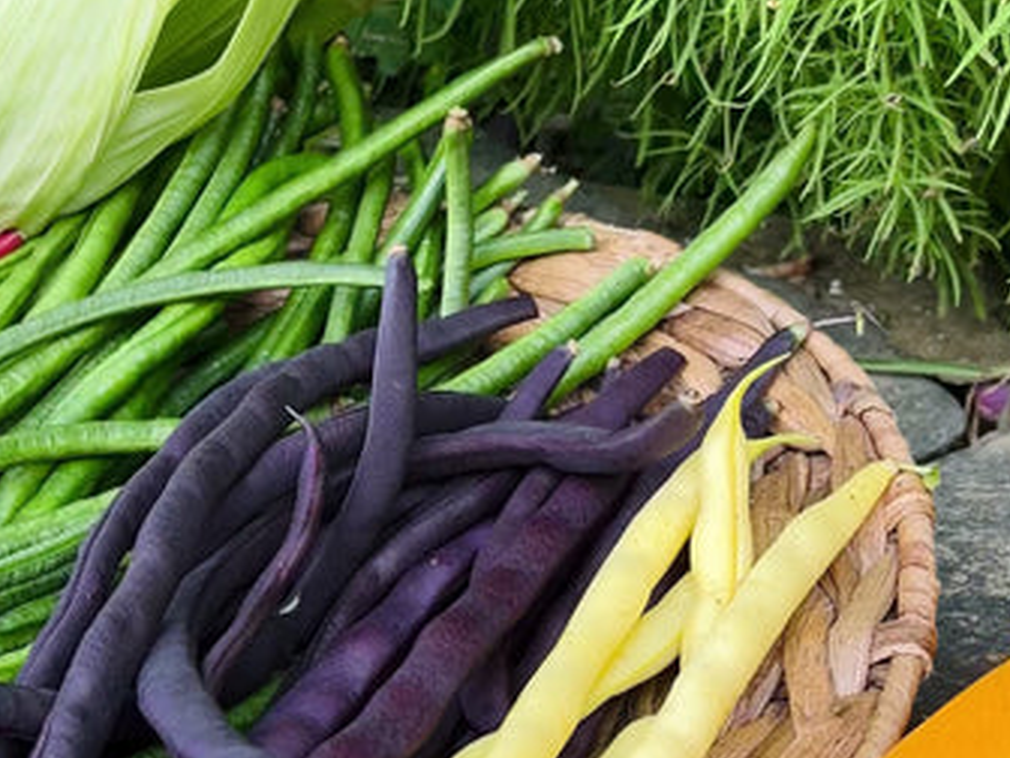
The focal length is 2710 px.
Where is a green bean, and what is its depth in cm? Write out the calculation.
Location: (362, 154)
Edges: (178, 266), (551, 37)
Apparent span = √((551 − 178)² + (266 − 37)²) = 438 px
True span ≈ 10.7 cm
Depth = focal length × true span ÷ apparent span = 2710 × 10.7 ÷ 438 = 66.2 cm
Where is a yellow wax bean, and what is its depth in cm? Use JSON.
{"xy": [695, 714], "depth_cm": 53.0}
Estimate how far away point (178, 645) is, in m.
0.515
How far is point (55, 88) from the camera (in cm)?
67.3
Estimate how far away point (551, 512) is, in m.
0.572
